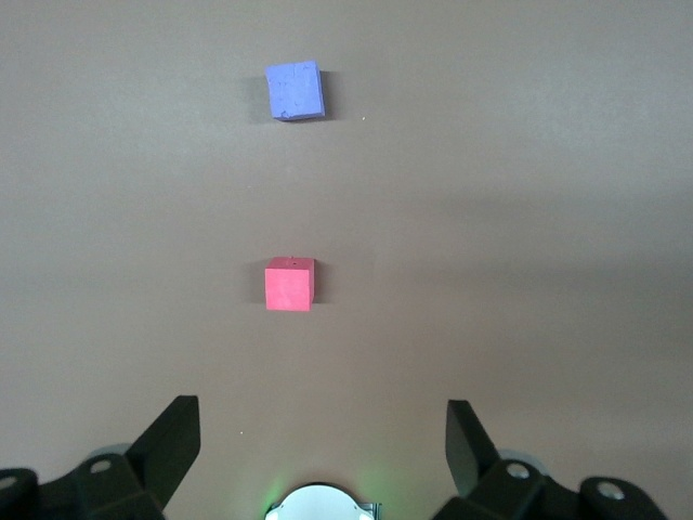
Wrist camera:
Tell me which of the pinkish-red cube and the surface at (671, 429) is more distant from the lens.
the surface at (671, 429)
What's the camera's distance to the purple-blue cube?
approx. 50 cm
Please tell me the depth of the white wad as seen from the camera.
white wad not visible
